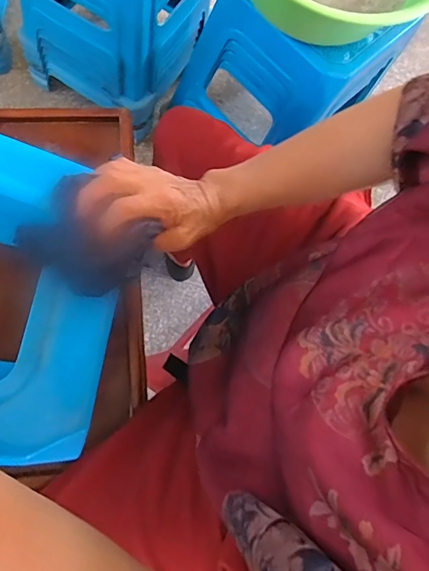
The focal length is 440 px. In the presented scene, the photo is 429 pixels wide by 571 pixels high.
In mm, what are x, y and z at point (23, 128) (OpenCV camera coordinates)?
(-345, -284, 702)

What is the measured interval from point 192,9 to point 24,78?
0.538m

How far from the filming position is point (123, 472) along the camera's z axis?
586 mm

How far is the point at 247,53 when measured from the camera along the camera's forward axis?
741 millimetres

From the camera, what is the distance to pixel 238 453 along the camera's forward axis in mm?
447

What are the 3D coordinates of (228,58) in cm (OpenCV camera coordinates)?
(2.4, -44.9, 78.7)

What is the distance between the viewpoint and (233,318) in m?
0.569

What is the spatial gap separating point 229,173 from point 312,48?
0.375 meters

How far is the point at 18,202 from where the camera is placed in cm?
39.1

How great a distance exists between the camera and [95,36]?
2.656 feet

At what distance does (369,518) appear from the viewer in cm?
25.6

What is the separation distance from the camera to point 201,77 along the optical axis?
88.1 cm

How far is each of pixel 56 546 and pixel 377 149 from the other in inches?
15.71

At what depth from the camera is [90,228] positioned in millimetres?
372

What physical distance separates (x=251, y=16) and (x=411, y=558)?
0.713 metres

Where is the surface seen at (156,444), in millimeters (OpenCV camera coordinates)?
(-83, 193, 616)

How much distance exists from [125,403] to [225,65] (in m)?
0.645

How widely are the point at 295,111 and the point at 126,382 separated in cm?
54.9
